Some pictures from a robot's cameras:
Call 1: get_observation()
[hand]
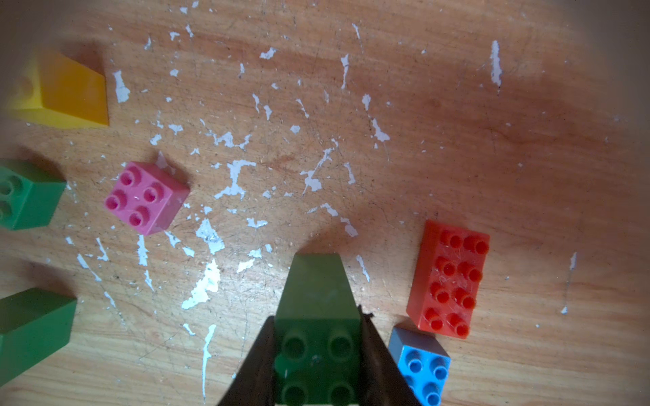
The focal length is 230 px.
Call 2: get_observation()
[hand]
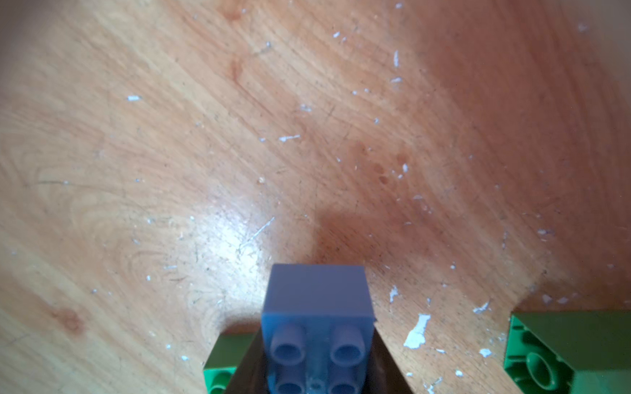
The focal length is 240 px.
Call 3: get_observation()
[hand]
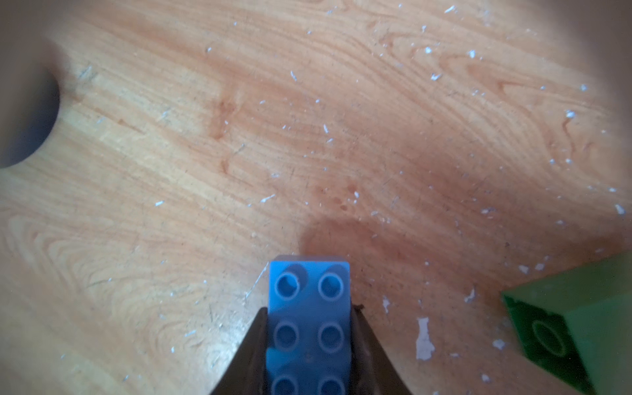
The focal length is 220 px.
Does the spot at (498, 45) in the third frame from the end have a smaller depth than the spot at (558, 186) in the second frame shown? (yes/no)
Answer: no
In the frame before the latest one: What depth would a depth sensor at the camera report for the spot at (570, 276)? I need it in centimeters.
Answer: 11.5
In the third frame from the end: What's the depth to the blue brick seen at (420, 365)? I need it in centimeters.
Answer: 13.7
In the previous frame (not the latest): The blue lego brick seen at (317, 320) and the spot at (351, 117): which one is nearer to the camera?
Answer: blue lego brick seen at (317, 320)
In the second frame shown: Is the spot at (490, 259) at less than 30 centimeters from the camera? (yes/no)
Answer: yes
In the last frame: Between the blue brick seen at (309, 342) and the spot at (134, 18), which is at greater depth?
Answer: spot at (134, 18)
